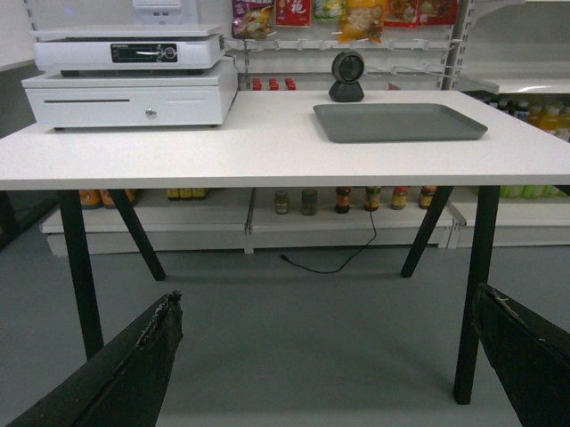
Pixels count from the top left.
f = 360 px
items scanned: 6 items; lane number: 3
Report the point-to-point distance between point column 348, row 180 and the checkout at column 223, row 143.
Answer: roughly 0.28 metres
camera to point column 304, row 38 distance pls
Answer: roughly 1.58 metres
Can you tell me which is farther away, point column 386, row 209 or the checkout at column 223, row 143?
Answer: point column 386, row 209
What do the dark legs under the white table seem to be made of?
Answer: They look like they are made of dark painted metal.
If I'm looking through this camera, how far away is point column 539, row 118?
Answer: roughly 1.56 metres
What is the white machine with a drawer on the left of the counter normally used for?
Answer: Ringing up sales and holding cash
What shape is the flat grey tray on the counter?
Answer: It is a rectangle with rounded corners.
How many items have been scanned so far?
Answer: So far, 6 items have been scanned.
